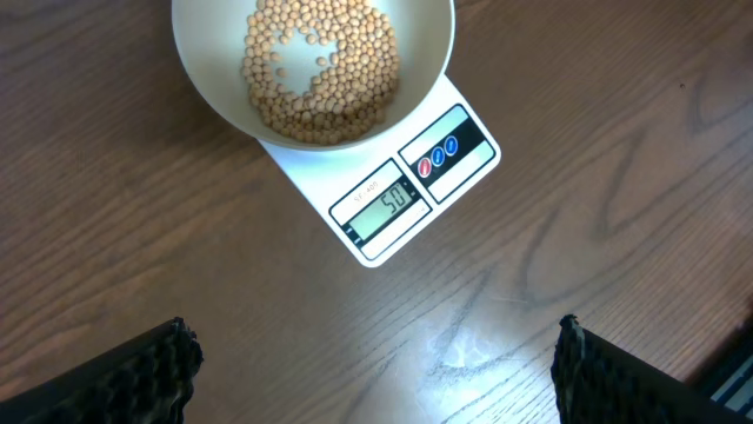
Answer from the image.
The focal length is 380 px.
[request] Give me the side offset to the bowl near x=201, y=71, measured from the fingertips. Measure in centimeters. Reply in plain English.
[reply] 11 centimetres to the left, more or less.
[request] My fingers vs the scale near x=413, y=187: how far apart, left to right? Measure in centimeters. Reply in plain English.
[reply] Best guess: 3 centimetres to the right.
[request] How far does the TCP still need to travel forward to reach the level of the bowl near x=201, y=71? Measure in centimeters. Reply in plain English.
[reply] About 17 centimetres.
